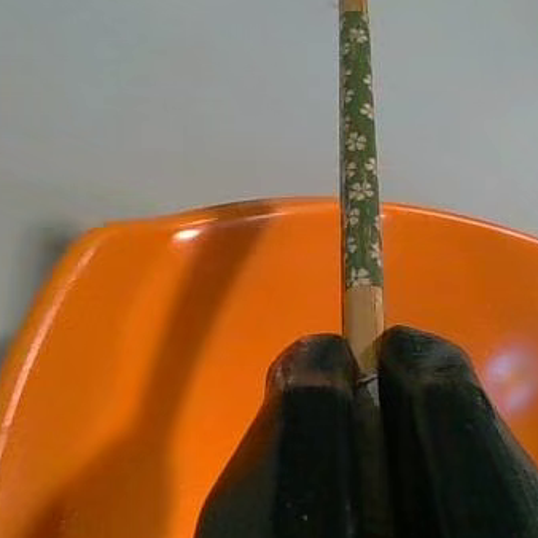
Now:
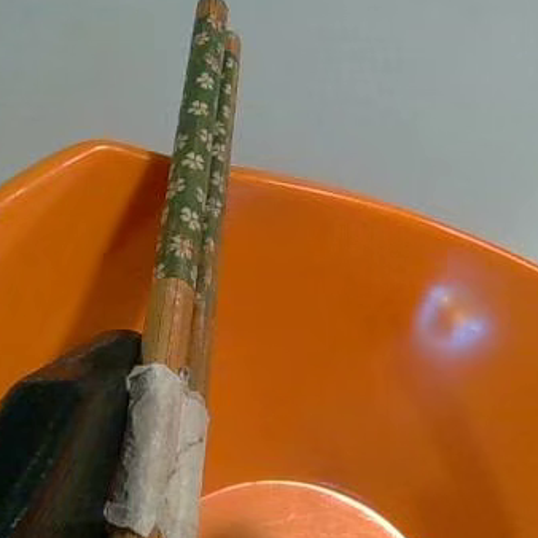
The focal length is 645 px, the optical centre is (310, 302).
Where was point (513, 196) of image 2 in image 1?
out of view
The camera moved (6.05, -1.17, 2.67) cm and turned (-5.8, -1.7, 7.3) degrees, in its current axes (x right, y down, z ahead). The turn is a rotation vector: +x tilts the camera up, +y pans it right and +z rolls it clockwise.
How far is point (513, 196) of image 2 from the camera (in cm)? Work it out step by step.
Match in image 1: out of view, so can't triangulate
Estimated depth ≈ 25.3 cm
